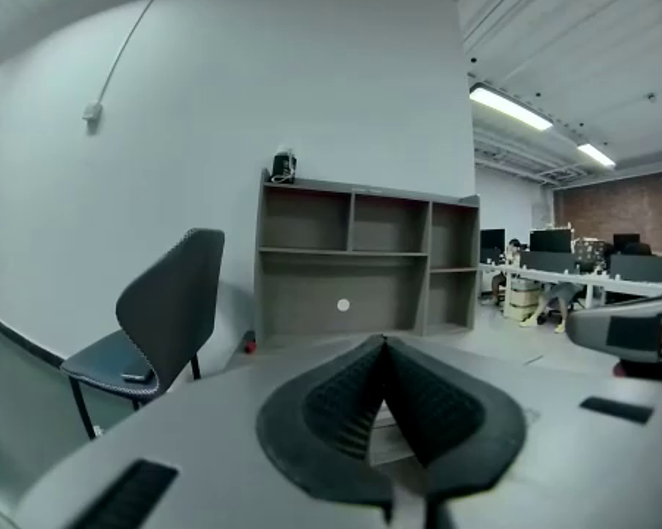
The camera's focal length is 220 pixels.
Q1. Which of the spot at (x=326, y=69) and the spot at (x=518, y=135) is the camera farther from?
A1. spot at (x=518, y=135)

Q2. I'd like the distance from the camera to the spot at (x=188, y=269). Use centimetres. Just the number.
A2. 52.0

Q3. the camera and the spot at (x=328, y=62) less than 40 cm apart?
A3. no

